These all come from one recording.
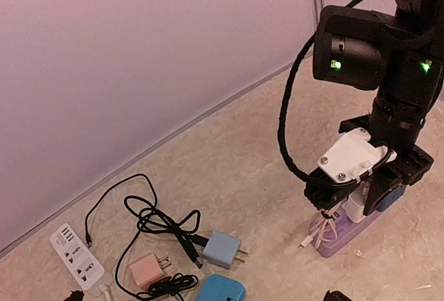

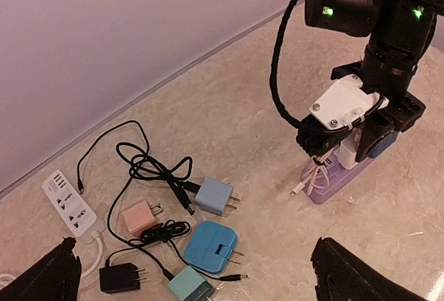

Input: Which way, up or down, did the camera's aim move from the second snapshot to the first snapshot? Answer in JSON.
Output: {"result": "up"}
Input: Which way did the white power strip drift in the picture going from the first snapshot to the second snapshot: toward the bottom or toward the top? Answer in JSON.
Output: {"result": "toward the top"}
